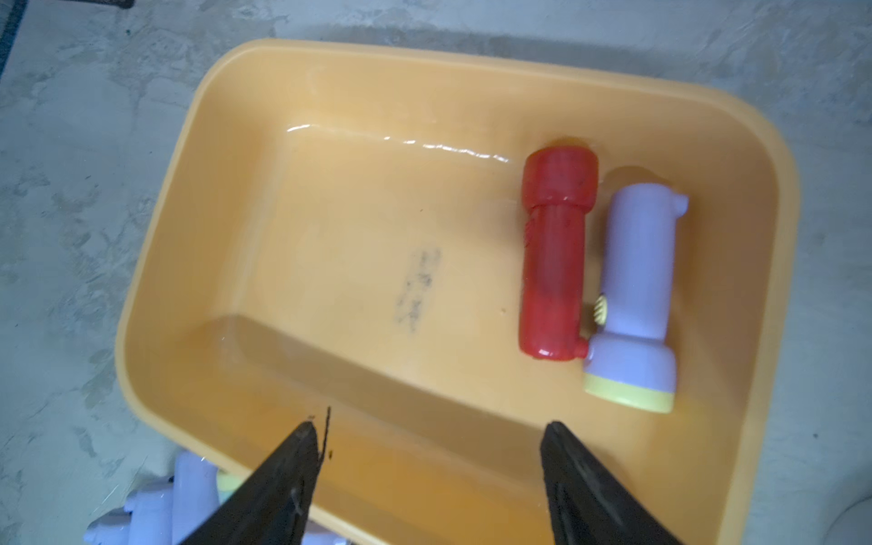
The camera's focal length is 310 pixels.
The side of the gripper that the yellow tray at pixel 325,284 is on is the left.
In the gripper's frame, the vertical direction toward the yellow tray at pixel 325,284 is down.
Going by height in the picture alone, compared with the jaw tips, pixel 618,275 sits higher.
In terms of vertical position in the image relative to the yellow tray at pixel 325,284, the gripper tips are further down.
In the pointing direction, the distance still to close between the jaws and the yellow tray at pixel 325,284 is 16.0 cm.
